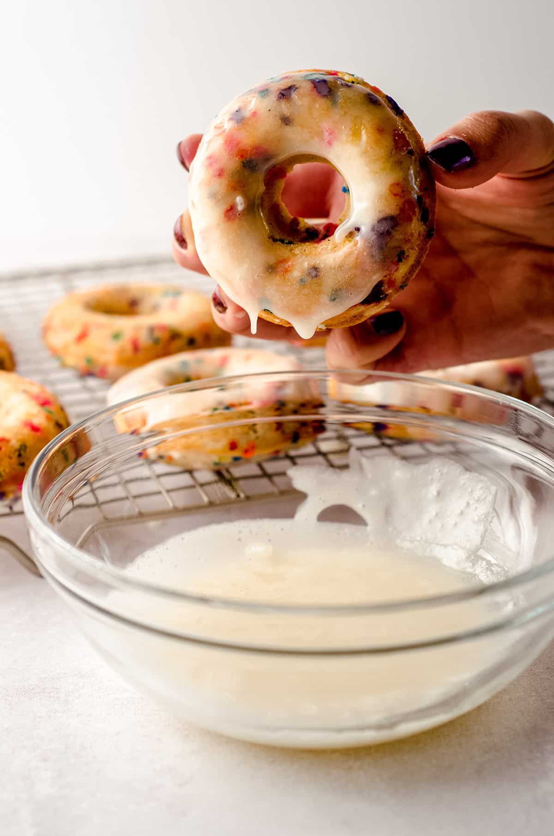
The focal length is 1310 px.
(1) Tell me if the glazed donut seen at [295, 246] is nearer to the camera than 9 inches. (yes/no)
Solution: No.
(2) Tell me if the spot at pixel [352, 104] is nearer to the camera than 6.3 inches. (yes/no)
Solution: No.
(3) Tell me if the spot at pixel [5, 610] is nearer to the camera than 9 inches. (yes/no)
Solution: No.
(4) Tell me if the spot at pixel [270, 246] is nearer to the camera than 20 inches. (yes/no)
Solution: Yes.
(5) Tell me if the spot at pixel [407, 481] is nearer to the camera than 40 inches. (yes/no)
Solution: Yes.
